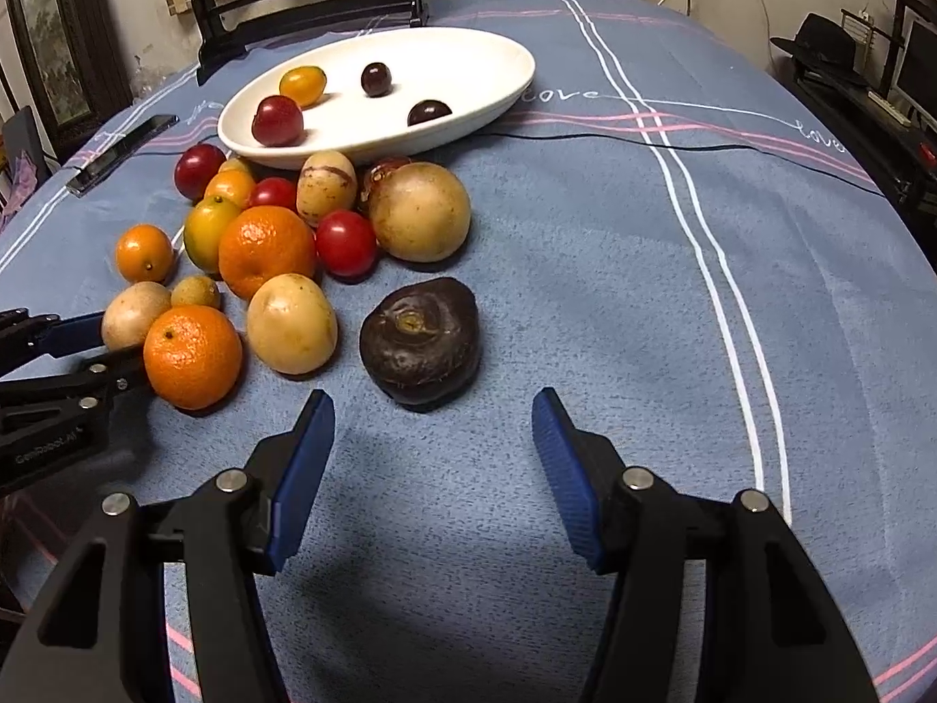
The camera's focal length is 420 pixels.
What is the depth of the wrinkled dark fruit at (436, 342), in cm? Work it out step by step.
Real size ≈ 4.1 cm
Edges: (362, 362), (481, 331)
Size in pixels = √((481 - 362)² + (362 - 331)²) = 123 px
Distance from the camera = focal length · real size / size in pixels = 420 · 4.1 / 123 = 14.0 cm
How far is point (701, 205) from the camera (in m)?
0.195
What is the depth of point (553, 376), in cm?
14.6
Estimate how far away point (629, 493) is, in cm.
6.8
